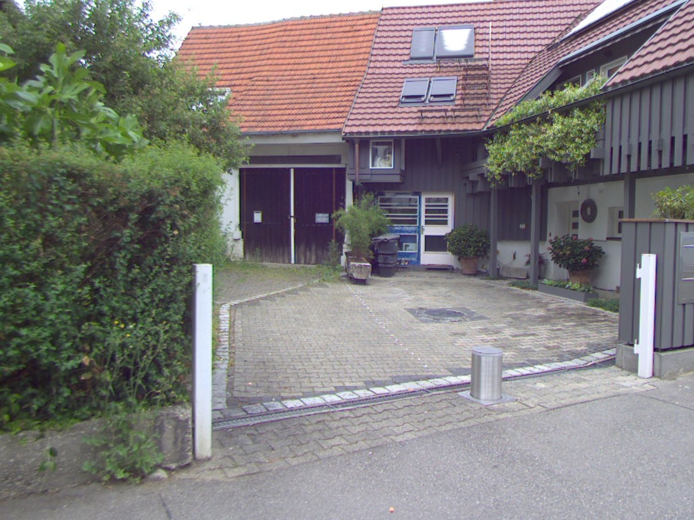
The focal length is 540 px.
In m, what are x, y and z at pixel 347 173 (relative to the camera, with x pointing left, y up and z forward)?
(-0.01, 2.29, 14.85)

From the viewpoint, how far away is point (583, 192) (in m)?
12.9

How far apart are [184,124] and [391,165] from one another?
252 inches

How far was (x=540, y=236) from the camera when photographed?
584 inches

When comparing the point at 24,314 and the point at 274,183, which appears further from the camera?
the point at 274,183

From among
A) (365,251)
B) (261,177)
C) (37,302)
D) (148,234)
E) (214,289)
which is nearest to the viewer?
(37,302)

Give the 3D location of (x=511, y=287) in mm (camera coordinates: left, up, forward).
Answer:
(-3493, -560, 11504)

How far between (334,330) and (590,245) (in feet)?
24.9

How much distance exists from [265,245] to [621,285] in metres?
12.0

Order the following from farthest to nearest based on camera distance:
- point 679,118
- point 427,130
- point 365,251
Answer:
point 365,251
point 427,130
point 679,118

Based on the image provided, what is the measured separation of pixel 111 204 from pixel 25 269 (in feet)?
1.71

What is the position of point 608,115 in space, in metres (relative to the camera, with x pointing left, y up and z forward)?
(-4.41, 2.35, 9.04)

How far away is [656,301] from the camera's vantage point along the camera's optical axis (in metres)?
5.71

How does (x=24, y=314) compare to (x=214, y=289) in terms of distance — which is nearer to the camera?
(x=24, y=314)

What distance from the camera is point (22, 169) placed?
2.73 metres

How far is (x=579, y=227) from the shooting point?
13195 mm

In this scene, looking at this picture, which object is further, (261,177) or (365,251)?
(261,177)

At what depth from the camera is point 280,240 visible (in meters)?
16.6

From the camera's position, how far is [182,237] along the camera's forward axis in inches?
132

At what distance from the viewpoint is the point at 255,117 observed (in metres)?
15.9

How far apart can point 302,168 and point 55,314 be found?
13607 mm

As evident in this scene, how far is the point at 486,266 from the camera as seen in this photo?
46.7 feet

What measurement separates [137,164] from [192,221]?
1.62 feet
